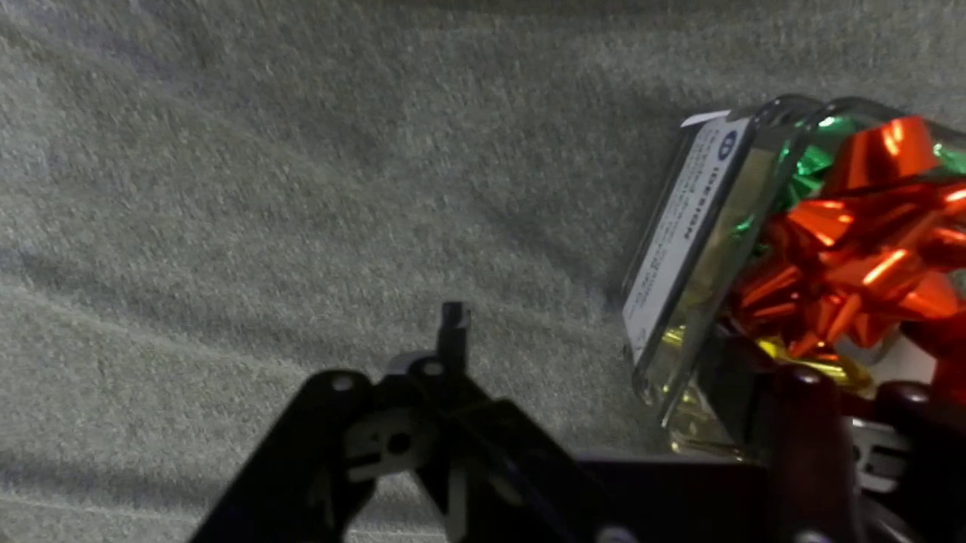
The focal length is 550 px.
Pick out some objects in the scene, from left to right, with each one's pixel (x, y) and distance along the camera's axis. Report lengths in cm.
1. clear plastic container: [685, 263]; 17.8 cm
2. red gift bow: [873, 253]; 13.1 cm

